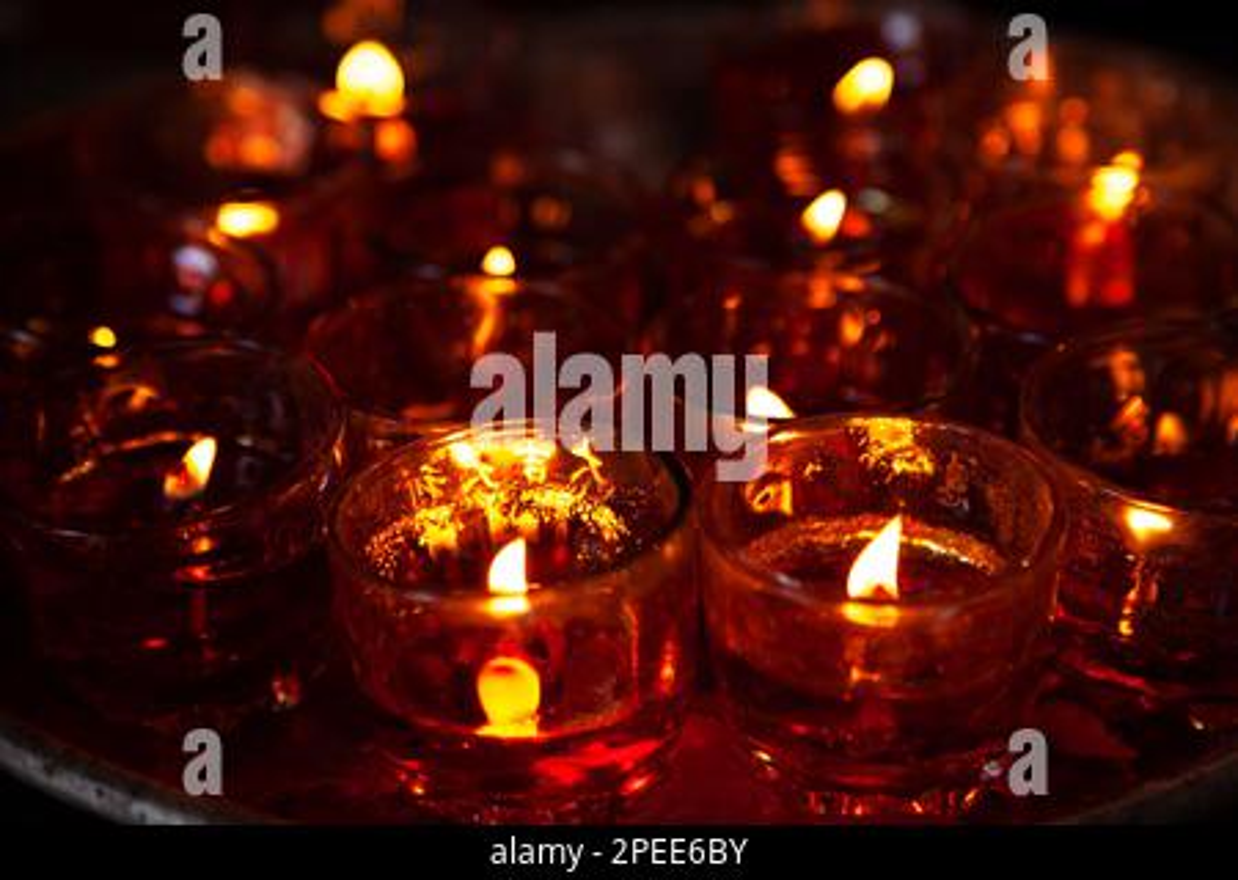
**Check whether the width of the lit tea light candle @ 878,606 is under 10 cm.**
Yep.

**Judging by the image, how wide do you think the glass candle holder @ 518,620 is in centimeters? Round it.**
6

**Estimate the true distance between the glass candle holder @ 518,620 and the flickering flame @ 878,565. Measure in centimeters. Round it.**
7

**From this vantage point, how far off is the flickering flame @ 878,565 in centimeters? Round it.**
49

